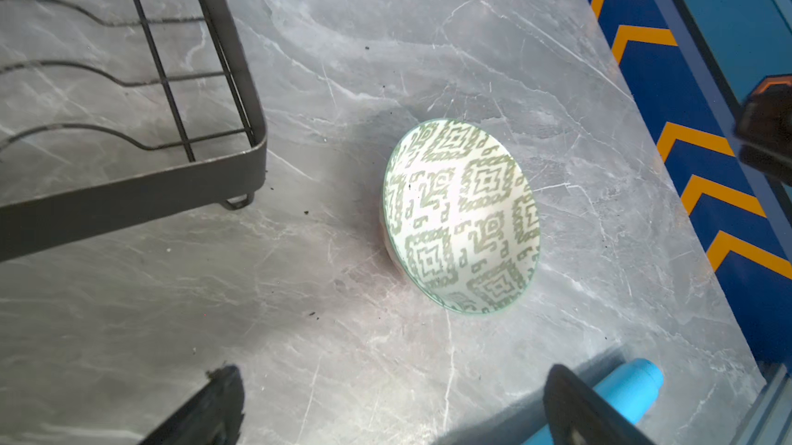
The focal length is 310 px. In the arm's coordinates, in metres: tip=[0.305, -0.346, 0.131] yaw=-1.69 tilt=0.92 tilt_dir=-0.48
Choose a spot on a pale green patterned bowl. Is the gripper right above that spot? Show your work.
Pale green patterned bowl: pixel (458, 209)
Going straight down, the gripper lands at: (316, 362)
Error right in the image ~ 0.098 m
Error up in the image ~ 0.099 m
Image right, in the arm's axes = (cos(yaw), sin(yaw)) = (cos(-1.69), sin(-1.69)) = (-0.119, -0.993)
Image up, in the arm's axes = (-sin(yaw), cos(yaw)) = (0.993, -0.119)
Move = error right * image right + error up * image up = 0.098 * (-0.119, -0.993) + 0.099 * (0.993, -0.119) = (0.087, -0.109) m
Goal = tip + move = (0.305, -0.346) + (0.087, -0.109) = (0.392, -0.455) m
Length of the move = sqrt(0.087**2 + (-0.109)**2) = 0.139 m
Lined up (within 0.02 m)? 0.139 >= 0.02, so no
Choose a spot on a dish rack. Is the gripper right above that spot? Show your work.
Dish rack: pixel (37, 221)
Going straight down, the gripper lands at: (316, 362)
Error right in the image ~ -0.118 m
Error up in the image ~ 0.051 m
Image right, in the arm's axes = (cos(yaw), sin(yaw)) = (cos(-1.69), sin(-1.69)) = (-0.119, -0.993)
Image up, in the arm's axes = (-sin(yaw), cos(yaw)) = (0.993, -0.119)
Move = error right * image right + error up * image up = -0.118 * (-0.119, -0.993) + 0.051 * (0.993, -0.119) = (0.065, 0.111) m
Goal = tip + move = (0.305, -0.346) + (0.065, 0.111) = (0.370, -0.235) m
Length of the move = sqrt(0.065**2 + 0.111**2) = 0.129 m
Lined up (within 0.02 m)? 0.129 >= 0.02, so no
